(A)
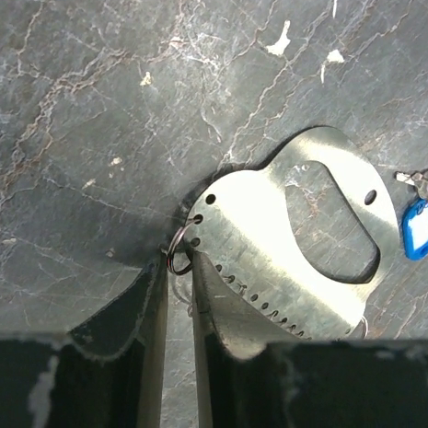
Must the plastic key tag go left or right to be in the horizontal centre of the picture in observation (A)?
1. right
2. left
2
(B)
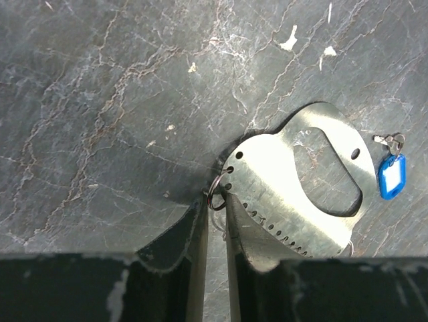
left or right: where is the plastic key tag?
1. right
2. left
1
